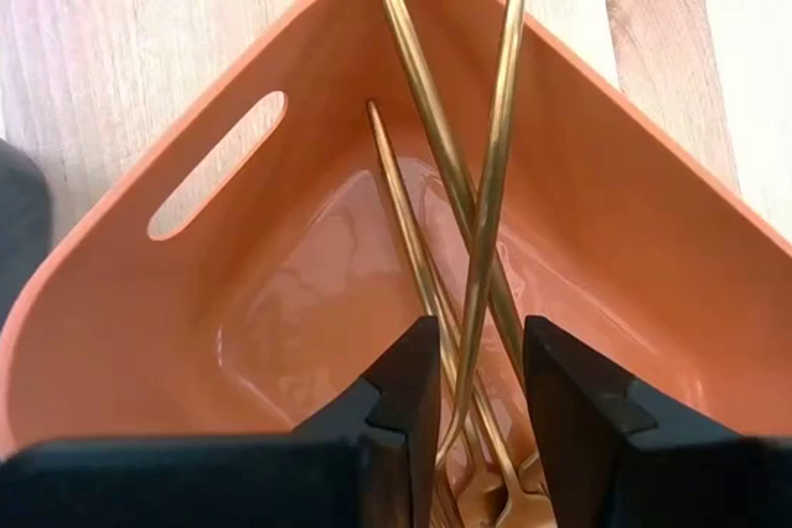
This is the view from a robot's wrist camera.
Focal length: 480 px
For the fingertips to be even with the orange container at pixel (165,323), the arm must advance 1.2 in.
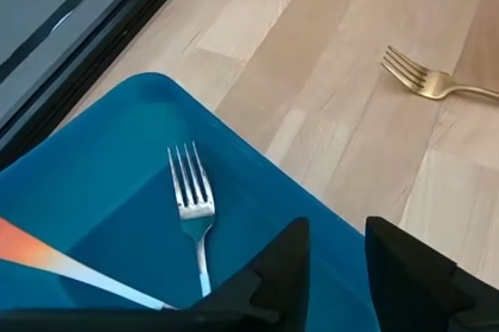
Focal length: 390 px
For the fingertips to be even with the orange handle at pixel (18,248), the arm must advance 2.0 in.
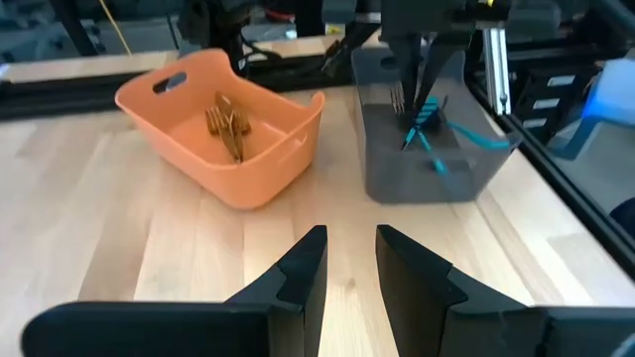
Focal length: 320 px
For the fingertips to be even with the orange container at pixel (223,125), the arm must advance 11.8 in.
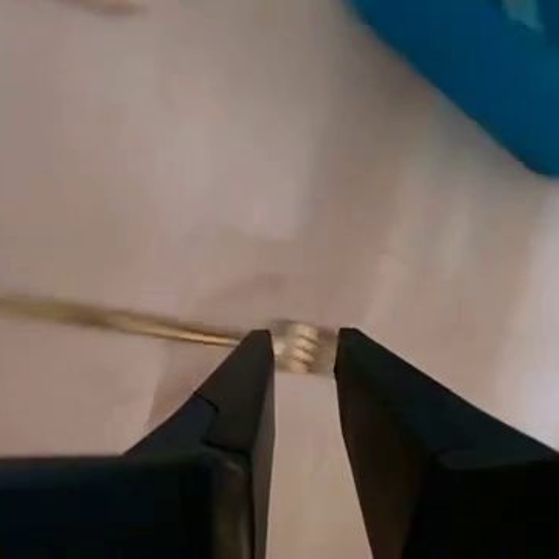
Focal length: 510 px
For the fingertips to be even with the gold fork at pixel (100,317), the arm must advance 4.1 in.
